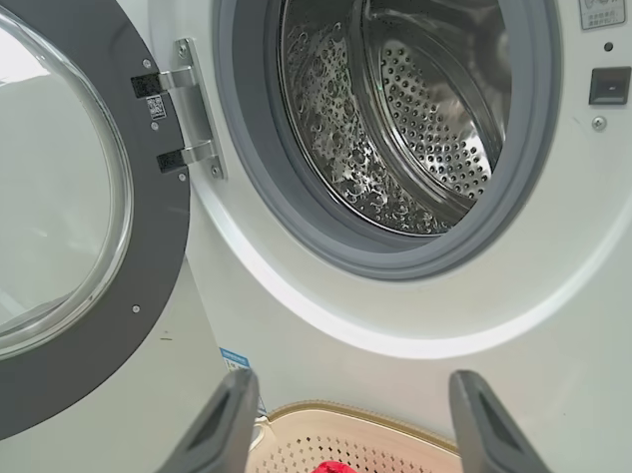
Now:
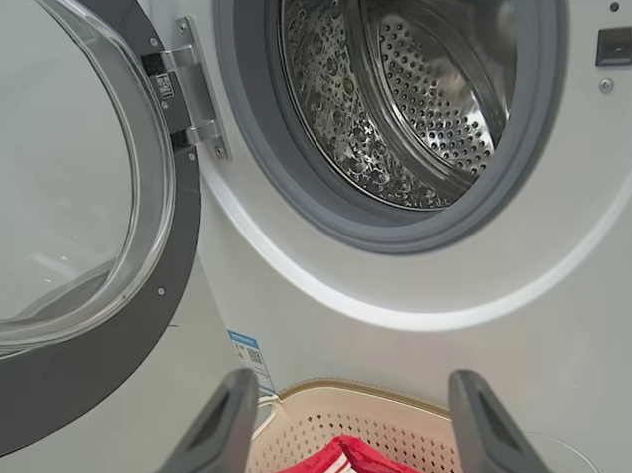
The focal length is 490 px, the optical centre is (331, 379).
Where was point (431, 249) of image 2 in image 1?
[424, 277]
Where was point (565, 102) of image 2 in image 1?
[559, 137]
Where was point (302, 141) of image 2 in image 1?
[298, 163]
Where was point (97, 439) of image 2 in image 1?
[85, 453]
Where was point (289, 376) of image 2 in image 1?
[278, 398]
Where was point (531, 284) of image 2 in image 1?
[523, 316]
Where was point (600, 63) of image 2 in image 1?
[593, 101]
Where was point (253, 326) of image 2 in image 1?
[245, 345]
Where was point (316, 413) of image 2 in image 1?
[305, 435]
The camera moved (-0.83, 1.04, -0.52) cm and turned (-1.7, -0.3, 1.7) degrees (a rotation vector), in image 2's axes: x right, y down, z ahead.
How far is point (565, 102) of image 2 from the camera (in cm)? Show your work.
Match in image 1: (559, 137)
Lens distortion: small
With the camera's turn undone = (559, 137) rotated by (1.7, 0.3, -1.7) degrees = (558, 111)
Shift in y = 111 - 102 = 9 px, too small to triangulate
Depth by eye ~ 33.1 cm
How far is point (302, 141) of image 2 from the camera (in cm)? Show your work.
Match in image 1: (298, 163)
Lens distortion: small
With the camera's turn undone = (298, 163) rotated by (1.7, 0.3, -1.7) degrees = (293, 147)
Shift in x = 293 - 302 = -9 px, too small to triangulate
Depth by eye ~ 49.8 cm
